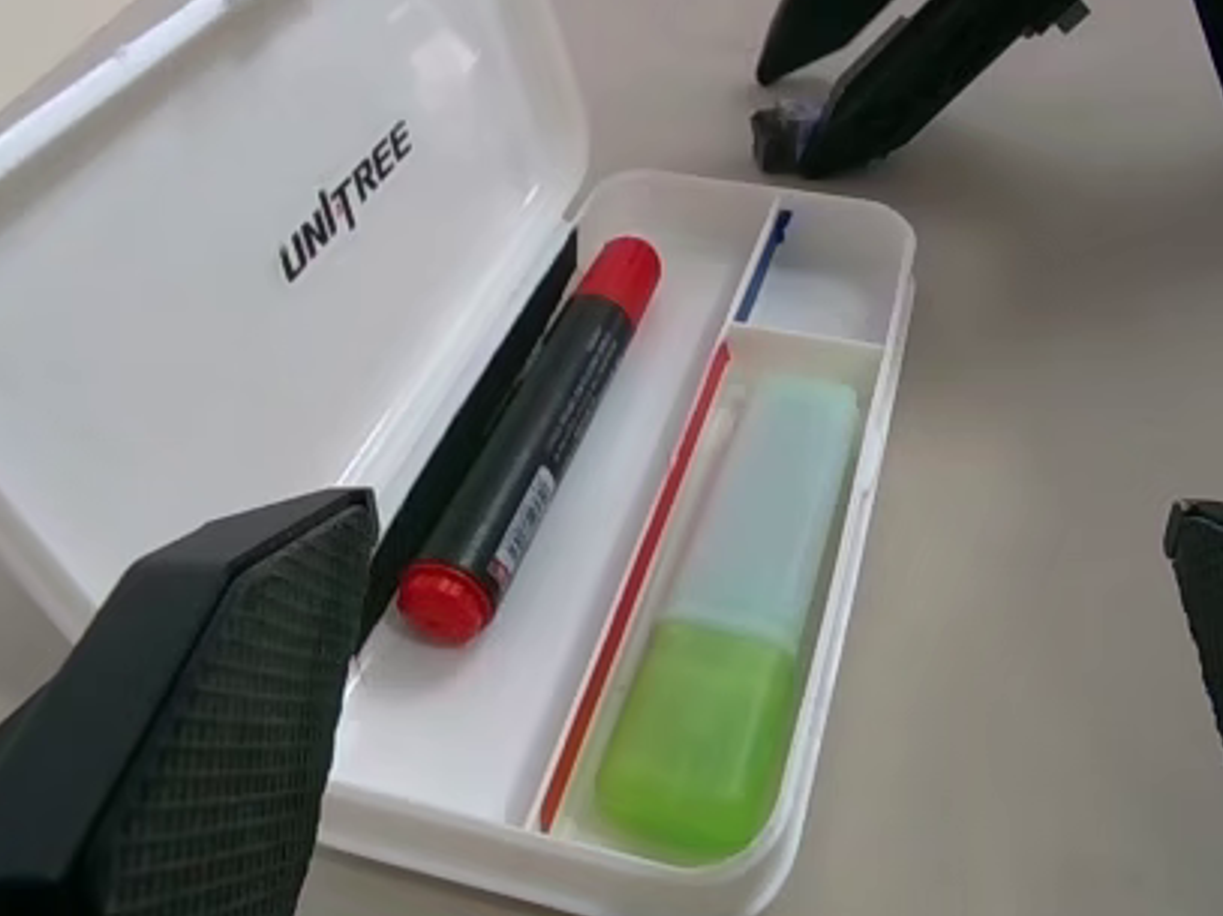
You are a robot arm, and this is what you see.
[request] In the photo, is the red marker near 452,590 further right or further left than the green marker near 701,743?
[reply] left
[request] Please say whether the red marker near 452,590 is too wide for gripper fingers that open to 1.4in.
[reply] no
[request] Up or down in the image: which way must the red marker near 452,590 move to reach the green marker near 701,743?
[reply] down
